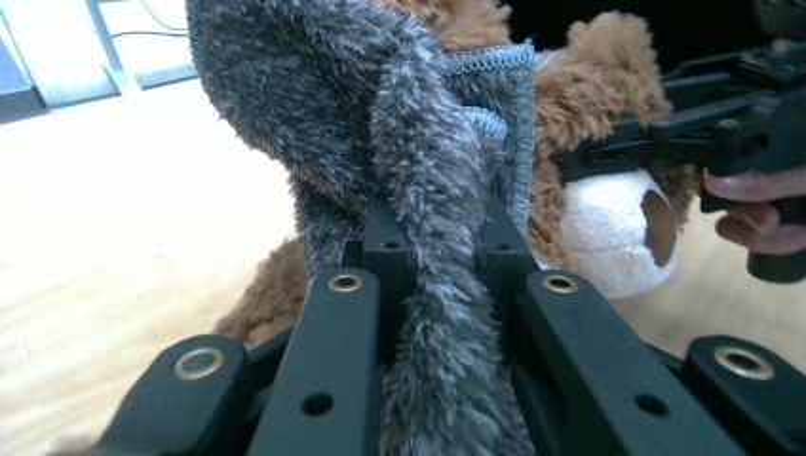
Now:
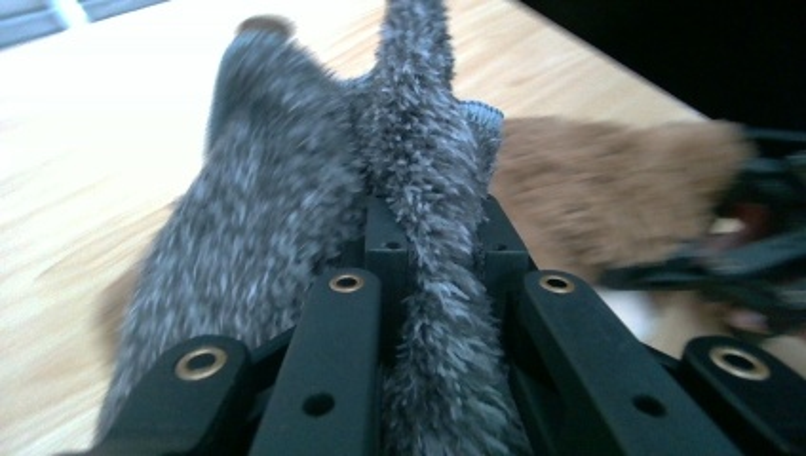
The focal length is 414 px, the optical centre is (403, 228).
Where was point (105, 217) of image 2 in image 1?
[211, 216]
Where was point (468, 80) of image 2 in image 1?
hidden
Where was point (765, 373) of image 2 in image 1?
on the gripper
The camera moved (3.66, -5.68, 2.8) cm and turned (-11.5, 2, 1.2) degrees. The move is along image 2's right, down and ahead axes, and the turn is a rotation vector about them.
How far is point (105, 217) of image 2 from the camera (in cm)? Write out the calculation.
Match in image 1: (211, 216)
Lens distortion: small
Without the rotation = (211, 216) rotated by (11.5, -2, -1.2) degrees = (187, 135)
Shift in x = 187 - 105 = 82 px
Pixels from centre = 187 - 403 = -216 px
Depth = (focal length * move right - pixels from centre * move ahead) / shift = (414 * 3.66 - (-216) * 2.8) / 82 = (1515.24 - (-604.8)) / 82 = 2120.04 / 82 = 25.9 cm
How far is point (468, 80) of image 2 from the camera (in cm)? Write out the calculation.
Match in image 1: hidden, so can't triangulate
Depth by eye: about 37.0 cm
